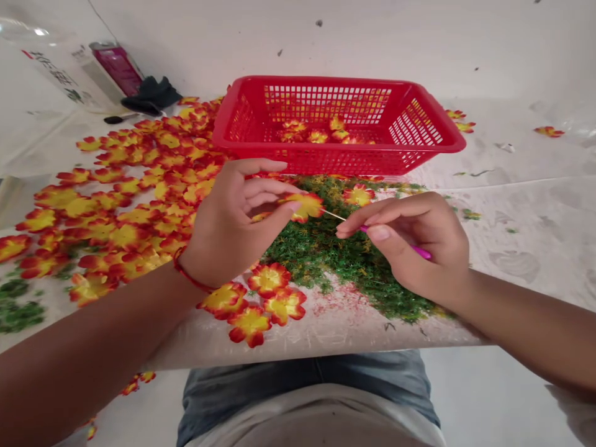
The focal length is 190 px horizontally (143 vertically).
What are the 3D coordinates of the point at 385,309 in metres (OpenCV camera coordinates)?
(0.106, 0.139, 0.237)

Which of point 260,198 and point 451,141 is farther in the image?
point 451,141

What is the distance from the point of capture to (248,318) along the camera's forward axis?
226 millimetres

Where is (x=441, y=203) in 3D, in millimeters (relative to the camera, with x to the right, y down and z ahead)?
(101, -19, 137)

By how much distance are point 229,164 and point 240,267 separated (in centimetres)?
12.0

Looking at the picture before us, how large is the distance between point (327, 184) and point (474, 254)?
257 millimetres

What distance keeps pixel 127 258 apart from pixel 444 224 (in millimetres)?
344

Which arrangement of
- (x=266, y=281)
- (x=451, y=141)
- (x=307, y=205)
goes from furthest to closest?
(x=451, y=141), (x=266, y=281), (x=307, y=205)

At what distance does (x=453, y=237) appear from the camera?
0.472ft

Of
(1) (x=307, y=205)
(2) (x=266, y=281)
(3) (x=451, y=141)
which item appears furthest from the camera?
(3) (x=451, y=141)

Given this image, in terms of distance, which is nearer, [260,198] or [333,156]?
[260,198]

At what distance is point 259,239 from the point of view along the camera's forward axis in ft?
0.596

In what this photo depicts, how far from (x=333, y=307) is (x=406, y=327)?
87mm

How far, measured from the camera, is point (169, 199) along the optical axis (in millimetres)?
297

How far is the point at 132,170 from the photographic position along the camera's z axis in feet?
1.127

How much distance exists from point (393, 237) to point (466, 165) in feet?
1.253

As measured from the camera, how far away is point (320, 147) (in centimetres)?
27.3

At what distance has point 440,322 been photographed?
0.233 metres

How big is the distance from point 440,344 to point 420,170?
35.6 centimetres

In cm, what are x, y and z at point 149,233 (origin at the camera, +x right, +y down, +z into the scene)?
(-20.7, 1.8, 27.3)

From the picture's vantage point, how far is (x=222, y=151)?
1.041ft

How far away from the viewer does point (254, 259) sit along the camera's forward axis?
7.23 inches
